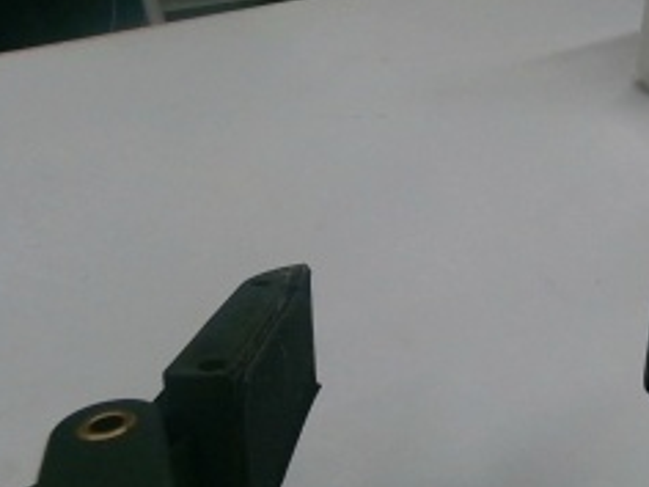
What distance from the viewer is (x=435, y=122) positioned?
31.8 centimetres

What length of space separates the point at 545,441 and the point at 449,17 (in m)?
0.339

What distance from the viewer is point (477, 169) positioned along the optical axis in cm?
28.2

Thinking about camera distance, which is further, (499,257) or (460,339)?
(499,257)

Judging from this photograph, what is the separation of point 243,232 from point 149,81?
16.0 cm

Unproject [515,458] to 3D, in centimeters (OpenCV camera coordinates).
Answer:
(5.7, 6.4, 16.9)

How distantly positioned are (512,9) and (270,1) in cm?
139.2

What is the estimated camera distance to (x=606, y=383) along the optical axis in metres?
0.184

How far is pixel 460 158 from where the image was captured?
291 mm

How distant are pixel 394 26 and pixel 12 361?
0.316 meters

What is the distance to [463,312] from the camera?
215 mm

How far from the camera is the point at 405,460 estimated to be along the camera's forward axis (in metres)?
0.173

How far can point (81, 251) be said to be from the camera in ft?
0.860

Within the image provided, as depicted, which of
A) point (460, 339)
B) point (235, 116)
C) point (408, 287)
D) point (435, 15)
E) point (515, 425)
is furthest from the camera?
point (435, 15)

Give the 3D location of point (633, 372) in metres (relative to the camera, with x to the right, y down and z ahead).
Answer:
(0.104, 0.044, 0.186)

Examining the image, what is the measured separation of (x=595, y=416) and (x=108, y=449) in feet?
0.515

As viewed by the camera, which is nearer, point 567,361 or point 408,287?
point 567,361

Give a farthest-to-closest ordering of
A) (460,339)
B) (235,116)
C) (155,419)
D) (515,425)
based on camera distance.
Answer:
1. (235,116)
2. (460,339)
3. (515,425)
4. (155,419)

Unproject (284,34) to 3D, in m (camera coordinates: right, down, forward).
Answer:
(-0.024, -0.140, 0.417)

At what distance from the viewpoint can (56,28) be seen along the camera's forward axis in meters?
1.628

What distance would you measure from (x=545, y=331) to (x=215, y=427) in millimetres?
161

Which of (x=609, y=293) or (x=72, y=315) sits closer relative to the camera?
(x=609, y=293)

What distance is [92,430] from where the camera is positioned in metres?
0.071
